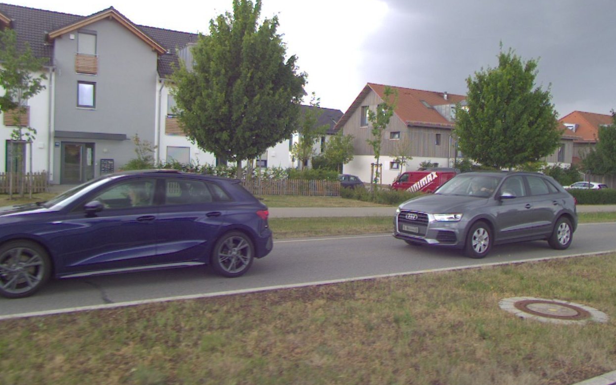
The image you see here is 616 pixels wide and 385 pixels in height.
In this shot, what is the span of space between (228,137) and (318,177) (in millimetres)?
14826

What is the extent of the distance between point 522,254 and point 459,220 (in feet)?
4.39

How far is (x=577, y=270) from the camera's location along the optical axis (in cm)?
747

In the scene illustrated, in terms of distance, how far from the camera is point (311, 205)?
2096 cm

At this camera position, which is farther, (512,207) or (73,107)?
(73,107)

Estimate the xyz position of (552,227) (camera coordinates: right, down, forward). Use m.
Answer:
(5.05, 0.69, 10.26)

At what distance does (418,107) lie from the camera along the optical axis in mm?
49118

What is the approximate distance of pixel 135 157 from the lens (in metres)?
25.8

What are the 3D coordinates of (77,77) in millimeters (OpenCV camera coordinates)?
(-12261, -5896, 25377)

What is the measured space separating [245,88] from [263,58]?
2.49 meters

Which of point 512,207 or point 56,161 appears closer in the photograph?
point 512,207

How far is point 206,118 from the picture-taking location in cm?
1358

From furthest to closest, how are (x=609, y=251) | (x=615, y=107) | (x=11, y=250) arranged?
(x=615, y=107)
(x=609, y=251)
(x=11, y=250)

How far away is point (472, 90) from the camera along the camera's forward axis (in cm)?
2109

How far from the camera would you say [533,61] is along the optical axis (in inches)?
811

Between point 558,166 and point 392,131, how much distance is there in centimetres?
2321

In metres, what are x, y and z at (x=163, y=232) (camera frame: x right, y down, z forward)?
(-1.87, 0.49, 6.27)

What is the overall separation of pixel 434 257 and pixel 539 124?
14.0 m

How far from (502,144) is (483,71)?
304 centimetres

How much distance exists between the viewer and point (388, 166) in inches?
1925

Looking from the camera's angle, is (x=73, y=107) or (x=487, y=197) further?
(x=73, y=107)

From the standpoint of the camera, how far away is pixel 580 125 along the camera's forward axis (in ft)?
219

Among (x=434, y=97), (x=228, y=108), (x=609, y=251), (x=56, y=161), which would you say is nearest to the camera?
(x=609, y=251)
